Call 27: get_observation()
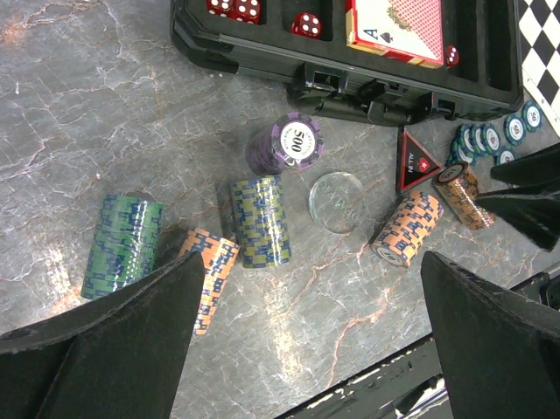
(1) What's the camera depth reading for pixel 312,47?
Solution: Around 26.8 cm.
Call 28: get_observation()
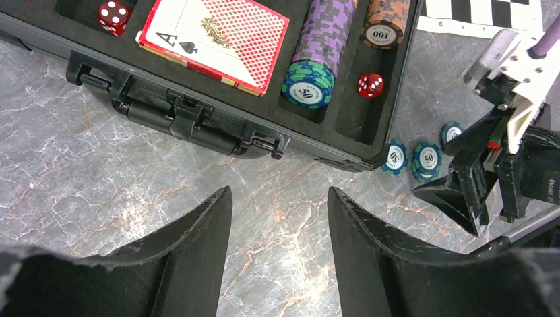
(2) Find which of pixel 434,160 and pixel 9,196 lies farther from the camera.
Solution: Pixel 434,160.
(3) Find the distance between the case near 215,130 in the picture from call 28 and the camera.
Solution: Around 24.8 cm.
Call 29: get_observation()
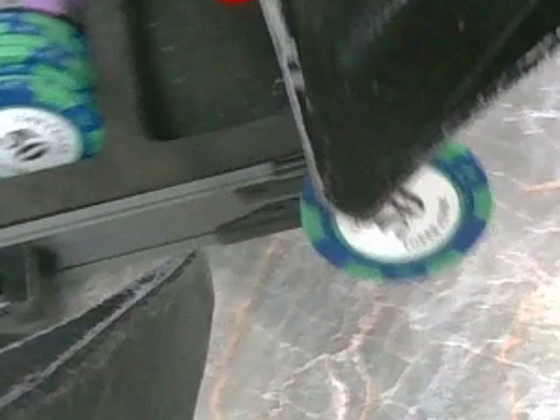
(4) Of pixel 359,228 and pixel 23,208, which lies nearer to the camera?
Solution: Pixel 359,228.
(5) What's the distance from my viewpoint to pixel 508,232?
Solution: Around 26.3 cm.
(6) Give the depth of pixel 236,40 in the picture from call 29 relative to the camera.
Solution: Around 25.1 cm.
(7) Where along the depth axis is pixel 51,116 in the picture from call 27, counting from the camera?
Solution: Around 27.0 cm.
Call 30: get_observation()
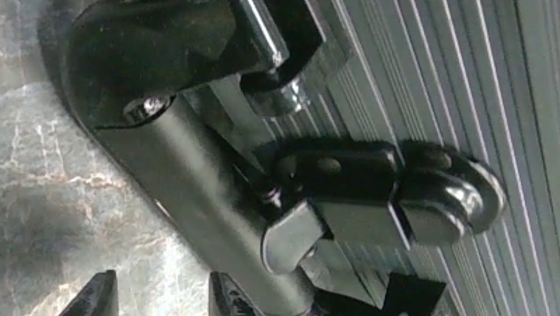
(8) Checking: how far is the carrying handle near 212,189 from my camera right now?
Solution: Around 14.7 cm.
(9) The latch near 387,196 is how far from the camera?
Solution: Around 13.7 cm.
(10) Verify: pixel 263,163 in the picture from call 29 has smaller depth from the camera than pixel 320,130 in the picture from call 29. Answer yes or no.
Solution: No.
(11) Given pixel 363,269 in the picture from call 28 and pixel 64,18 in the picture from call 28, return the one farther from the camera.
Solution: Pixel 64,18 in the picture from call 28.
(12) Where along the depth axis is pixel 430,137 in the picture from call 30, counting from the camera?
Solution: Around 13.2 cm.
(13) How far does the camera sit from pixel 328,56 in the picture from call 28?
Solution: Around 22.1 cm.
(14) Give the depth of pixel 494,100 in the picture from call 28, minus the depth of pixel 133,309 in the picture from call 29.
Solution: 7.2 cm.
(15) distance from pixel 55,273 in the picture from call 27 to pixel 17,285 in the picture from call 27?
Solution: Around 2.2 cm.
